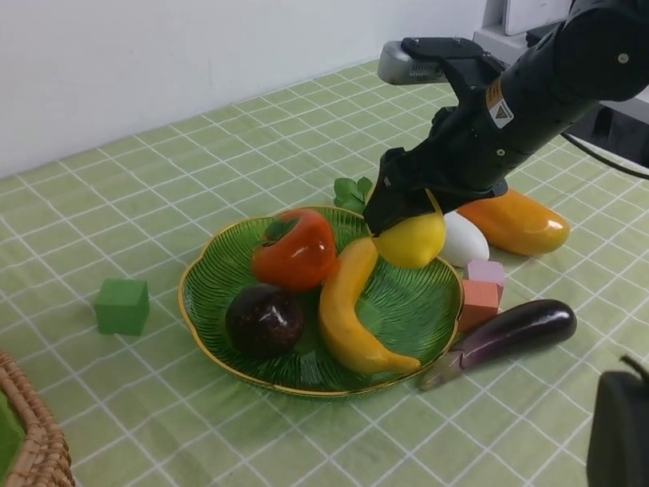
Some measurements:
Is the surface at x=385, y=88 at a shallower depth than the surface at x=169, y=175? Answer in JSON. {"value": false}
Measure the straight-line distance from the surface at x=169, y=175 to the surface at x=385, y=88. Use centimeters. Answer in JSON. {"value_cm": 38.9}
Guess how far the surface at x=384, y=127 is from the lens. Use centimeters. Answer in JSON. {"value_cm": 98.2}
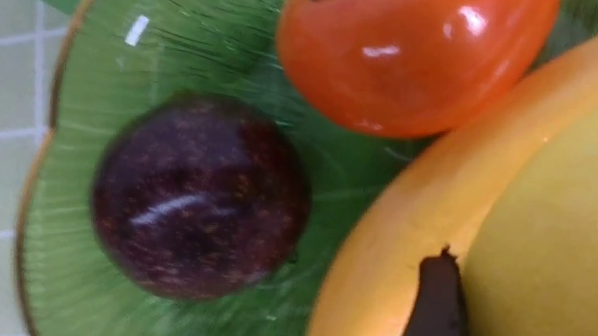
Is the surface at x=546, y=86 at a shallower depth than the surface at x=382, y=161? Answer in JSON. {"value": true}
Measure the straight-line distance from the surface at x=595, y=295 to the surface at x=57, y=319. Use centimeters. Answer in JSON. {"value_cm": 18.5}
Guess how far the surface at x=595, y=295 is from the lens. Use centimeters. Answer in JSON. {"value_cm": 9.5}
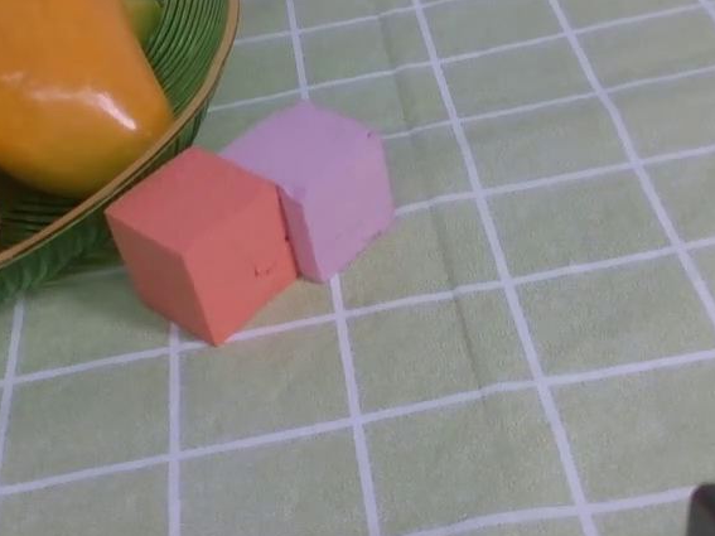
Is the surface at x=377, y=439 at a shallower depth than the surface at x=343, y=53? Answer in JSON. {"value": true}
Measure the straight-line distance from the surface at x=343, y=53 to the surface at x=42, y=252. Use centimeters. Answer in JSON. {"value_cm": 15.2}
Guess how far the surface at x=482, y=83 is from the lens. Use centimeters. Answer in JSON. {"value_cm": 39.0}
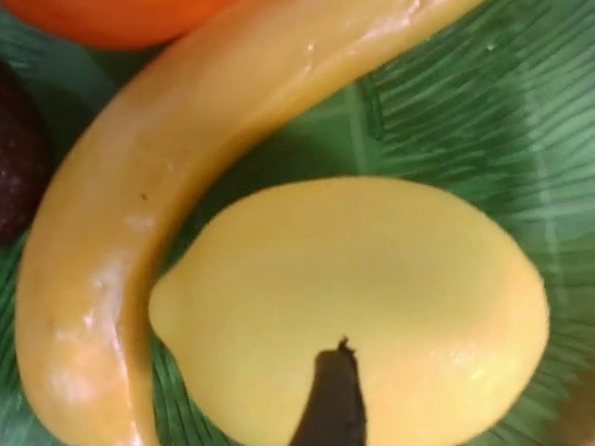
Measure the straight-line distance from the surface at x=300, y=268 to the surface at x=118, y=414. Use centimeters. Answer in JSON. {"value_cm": 5.5}
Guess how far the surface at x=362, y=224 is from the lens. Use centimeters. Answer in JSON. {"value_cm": 15.6}
